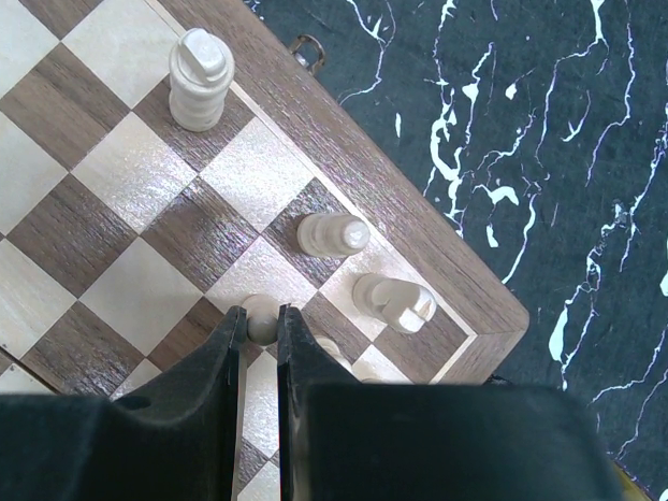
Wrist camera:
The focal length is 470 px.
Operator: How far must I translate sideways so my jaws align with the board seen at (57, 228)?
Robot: Approximately 2.7 inches left.
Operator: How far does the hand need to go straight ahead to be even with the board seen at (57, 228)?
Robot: About 1.1 inches along the axis.
